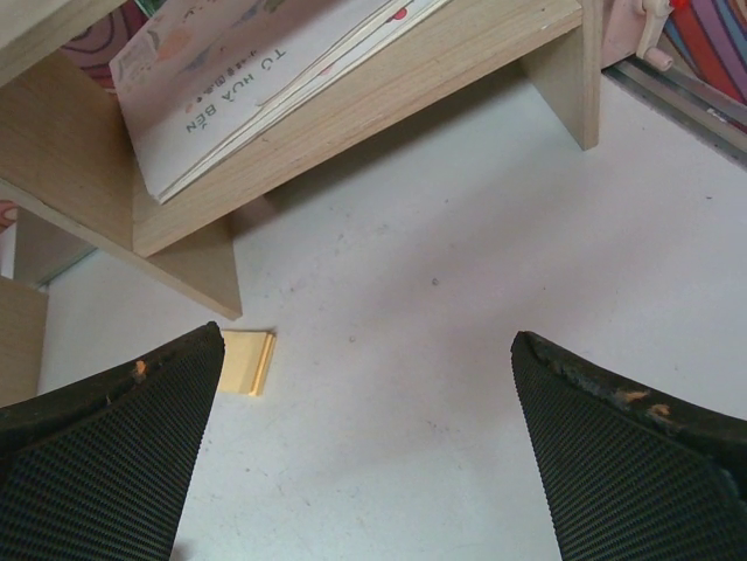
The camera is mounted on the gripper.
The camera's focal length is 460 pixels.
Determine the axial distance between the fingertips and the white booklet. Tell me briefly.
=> Looks like 238mm.
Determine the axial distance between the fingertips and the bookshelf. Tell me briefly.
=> Looks like 154mm.
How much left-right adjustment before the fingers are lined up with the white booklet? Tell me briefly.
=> 112mm to the left.
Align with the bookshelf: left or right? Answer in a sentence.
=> For the bookshelf, it's left.
